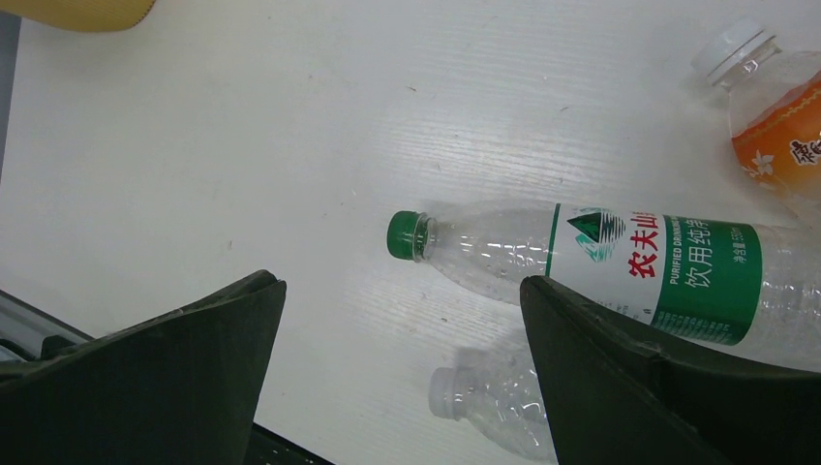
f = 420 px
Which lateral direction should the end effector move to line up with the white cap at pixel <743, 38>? right
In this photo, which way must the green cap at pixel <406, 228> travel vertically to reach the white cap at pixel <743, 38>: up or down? up
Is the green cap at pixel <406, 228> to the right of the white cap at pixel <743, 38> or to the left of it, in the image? left
